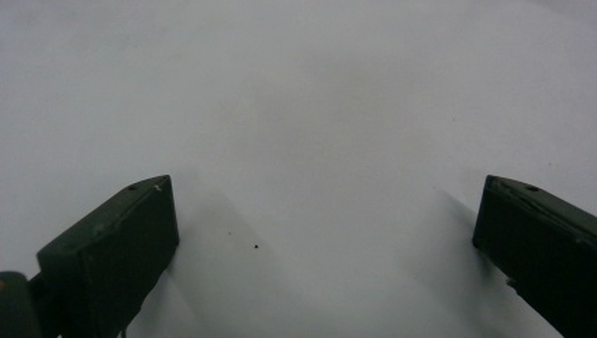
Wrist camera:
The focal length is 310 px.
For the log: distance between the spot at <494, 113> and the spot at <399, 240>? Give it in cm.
approx 6.4 centimetres
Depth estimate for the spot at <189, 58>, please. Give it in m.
I'd estimate 0.129 metres.
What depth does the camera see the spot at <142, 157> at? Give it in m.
Estimated at 0.109 metres.
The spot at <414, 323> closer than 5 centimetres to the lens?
No.
